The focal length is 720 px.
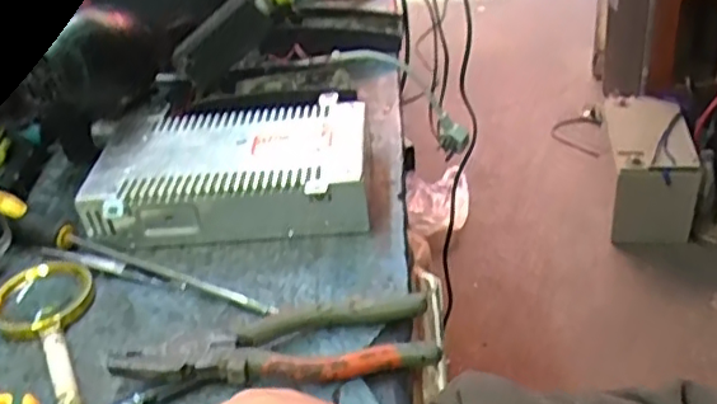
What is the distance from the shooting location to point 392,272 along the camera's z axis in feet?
1.66

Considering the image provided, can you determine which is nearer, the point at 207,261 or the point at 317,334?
the point at 317,334

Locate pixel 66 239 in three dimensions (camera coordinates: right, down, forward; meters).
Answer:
(-0.223, 0.029, 0.553)

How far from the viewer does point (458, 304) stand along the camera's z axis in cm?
151.6

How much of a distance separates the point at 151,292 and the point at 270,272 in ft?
0.28

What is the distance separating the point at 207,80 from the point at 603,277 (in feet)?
3.90

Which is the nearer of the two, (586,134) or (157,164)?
(157,164)

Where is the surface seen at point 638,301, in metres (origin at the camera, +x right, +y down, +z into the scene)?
(0.607, 0.216, 1.569)

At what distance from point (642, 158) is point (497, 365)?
0.57m

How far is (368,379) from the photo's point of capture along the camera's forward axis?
0.43 meters

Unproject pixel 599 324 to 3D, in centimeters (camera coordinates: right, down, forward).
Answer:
(50.1, 25.5, 150.5)

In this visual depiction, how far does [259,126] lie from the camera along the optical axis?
0.59 metres

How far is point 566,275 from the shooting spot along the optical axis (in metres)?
1.61

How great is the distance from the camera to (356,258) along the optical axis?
1.724 feet

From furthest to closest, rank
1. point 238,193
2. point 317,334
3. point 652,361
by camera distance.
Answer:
point 652,361 > point 238,193 > point 317,334

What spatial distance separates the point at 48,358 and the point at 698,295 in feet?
5.05

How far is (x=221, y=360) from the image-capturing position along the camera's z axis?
1.409ft

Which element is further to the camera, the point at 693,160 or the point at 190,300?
the point at 693,160

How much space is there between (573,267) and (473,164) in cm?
50.5

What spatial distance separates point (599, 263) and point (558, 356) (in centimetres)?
31.5

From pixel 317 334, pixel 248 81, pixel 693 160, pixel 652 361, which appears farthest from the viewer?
pixel 693 160

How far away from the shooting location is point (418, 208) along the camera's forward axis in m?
1.82

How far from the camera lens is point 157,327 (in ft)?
1.60
